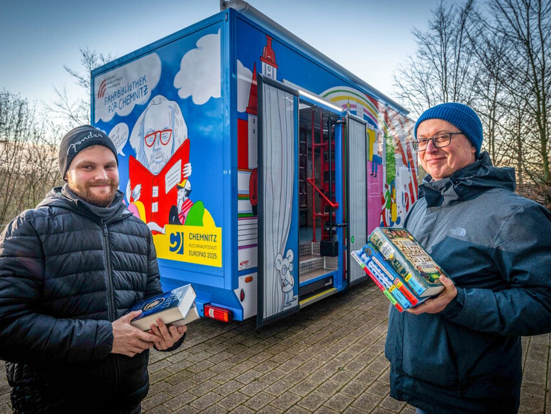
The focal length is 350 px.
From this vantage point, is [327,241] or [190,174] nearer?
[190,174]

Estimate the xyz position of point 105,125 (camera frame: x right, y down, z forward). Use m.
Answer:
(-2.10, -1.01, 4.33)

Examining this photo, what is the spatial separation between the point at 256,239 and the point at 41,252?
2.21 metres

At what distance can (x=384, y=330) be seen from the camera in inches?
161

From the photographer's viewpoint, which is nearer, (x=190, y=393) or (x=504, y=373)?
(x=504, y=373)

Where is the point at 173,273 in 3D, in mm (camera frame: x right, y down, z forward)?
(-1063, 691, 3649)

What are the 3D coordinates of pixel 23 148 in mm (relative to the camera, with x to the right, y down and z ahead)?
(-6504, -1508, 9040)

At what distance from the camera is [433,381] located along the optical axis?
1340 millimetres

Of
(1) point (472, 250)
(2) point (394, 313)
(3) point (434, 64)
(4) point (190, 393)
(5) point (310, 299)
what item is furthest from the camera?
(3) point (434, 64)

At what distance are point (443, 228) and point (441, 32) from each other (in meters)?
14.9

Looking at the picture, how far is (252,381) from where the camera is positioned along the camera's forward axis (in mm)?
2938

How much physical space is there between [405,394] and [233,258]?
1936 mm

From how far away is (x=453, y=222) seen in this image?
1.38m

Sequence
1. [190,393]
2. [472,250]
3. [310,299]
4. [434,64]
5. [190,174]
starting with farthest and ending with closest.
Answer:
[434,64]
[310,299]
[190,174]
[190,393]
[472,250]

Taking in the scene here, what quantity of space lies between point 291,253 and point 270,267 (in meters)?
0.38

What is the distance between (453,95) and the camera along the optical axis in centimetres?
1329

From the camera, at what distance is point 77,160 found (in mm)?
1431

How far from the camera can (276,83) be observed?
339 cm

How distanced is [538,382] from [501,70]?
40.3ft

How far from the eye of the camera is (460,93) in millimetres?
13146

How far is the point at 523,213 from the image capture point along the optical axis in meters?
1.22

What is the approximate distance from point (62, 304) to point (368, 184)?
185 inches
